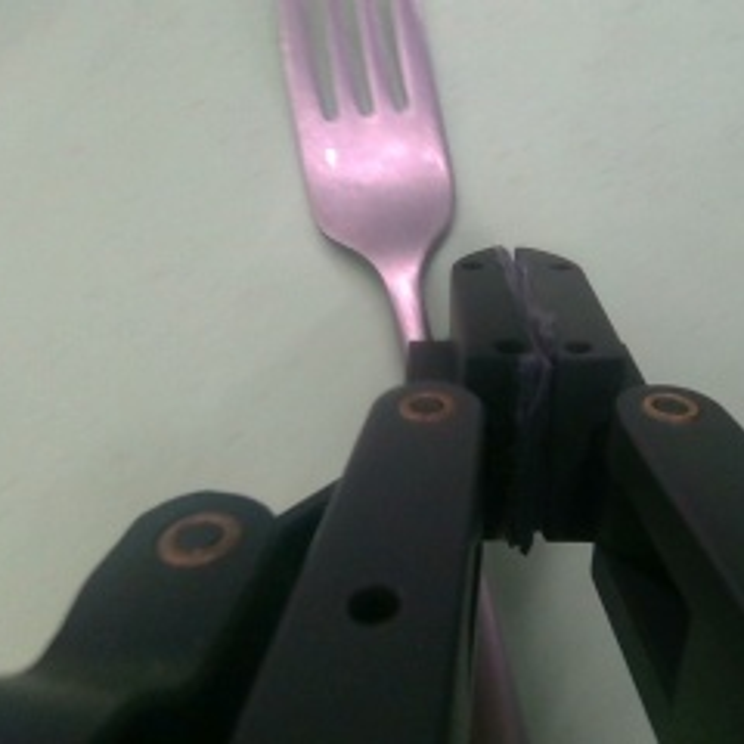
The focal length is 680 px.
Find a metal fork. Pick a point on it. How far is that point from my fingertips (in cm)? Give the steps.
Where the fingertips would meet: pixel (495, 343), depth ≈ 10.8 cm
Metal fork: pixel (370, 141), depth ≈ 11.6 cm
Forward = object depth - fingertip depth = 11.6 - 10.8 = 0.8 cm
Right of the fingertips ≈ -2.1 cm
Down from the fingertips ≈ -3.5 cm
Total distance = sqrt(forward^2 + right^2 + down^2) = sqrt(0.8^2 + (-2.1)^2 + (-3.5)^2) = 4.2 cm
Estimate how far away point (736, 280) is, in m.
0.12
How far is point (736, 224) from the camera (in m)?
0.12
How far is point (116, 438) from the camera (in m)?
0.11
